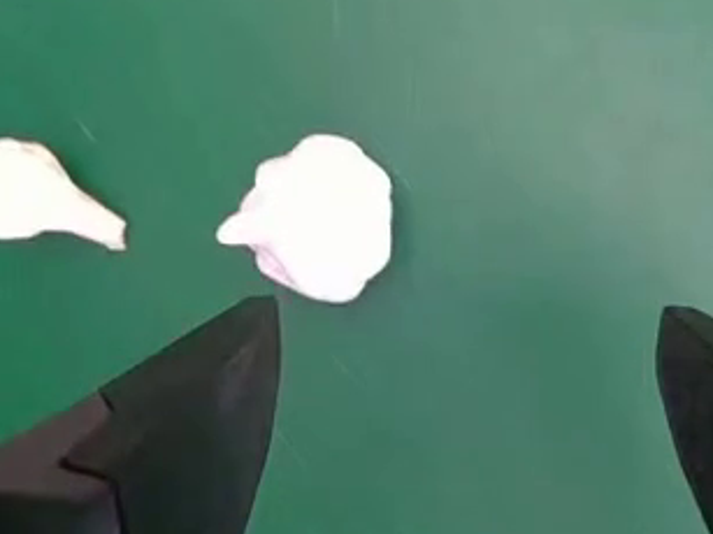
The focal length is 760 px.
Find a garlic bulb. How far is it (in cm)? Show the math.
Pixel: (19, 198)
Endpoints: (35, 235), (44, 147)
Size in the image = √((44 - 35)² + (235 - 147)²) = 88 px
True size ≈ 3.5 cm
Distance = focal length × true size / size in the image = 760 × 3.5 / 88 = 30.2 cm
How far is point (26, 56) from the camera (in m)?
0.329
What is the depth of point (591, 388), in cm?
27.5
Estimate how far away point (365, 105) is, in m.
0.298
